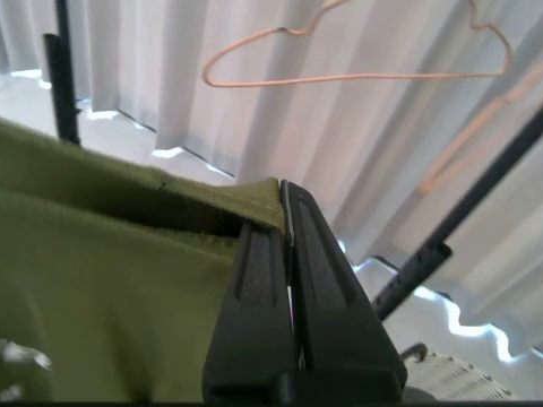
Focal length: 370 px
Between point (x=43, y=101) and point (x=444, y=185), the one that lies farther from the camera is point (x=43, y=101).
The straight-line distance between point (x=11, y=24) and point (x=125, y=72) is 0.6 metres.
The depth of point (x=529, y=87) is 0.9 metres.
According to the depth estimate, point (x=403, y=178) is 1.2 metres from the camera.
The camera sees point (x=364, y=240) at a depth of 1.3 metres.
